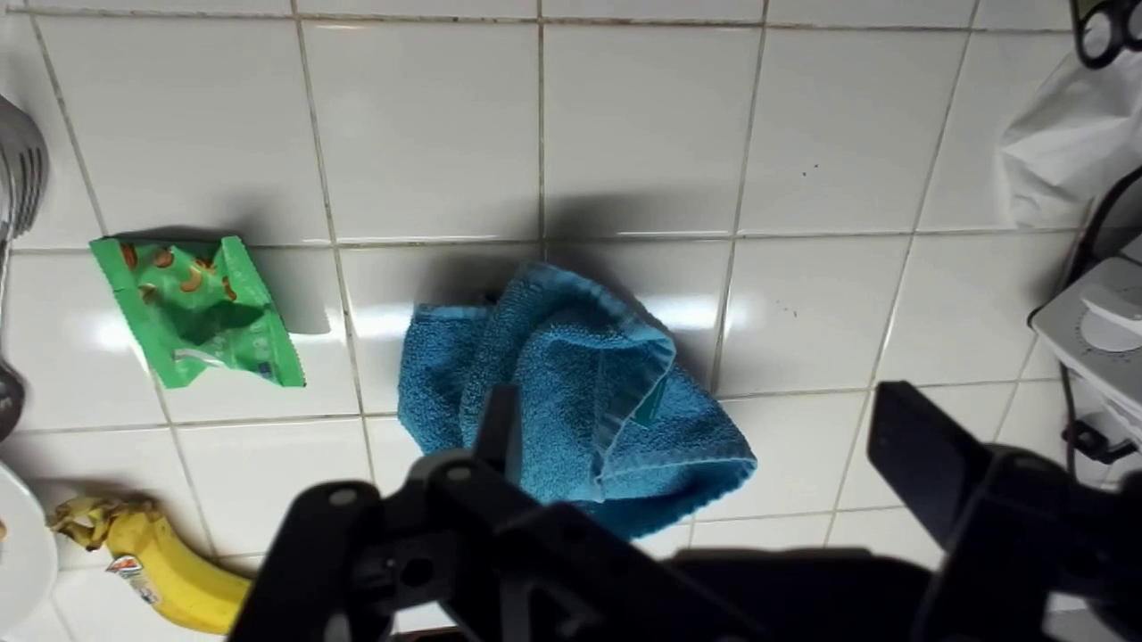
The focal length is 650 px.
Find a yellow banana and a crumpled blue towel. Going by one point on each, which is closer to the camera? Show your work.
Yellow banana: pixel (169, 574), depth ~ 41.1 cm
Crumpled blue towel: pixel (571, 384), depth ~ 32.0 cm
Comparison: 32.0 < 41.1
Answer: crumpled blue towel
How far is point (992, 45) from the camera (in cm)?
33.8
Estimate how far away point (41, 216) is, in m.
0.33
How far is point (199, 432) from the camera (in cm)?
39.8
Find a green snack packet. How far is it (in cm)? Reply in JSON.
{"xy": [202, 312], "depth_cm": 34.1}
